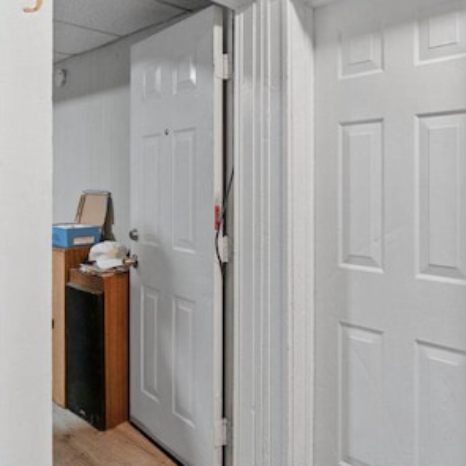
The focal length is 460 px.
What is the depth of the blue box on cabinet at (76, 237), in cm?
267.8
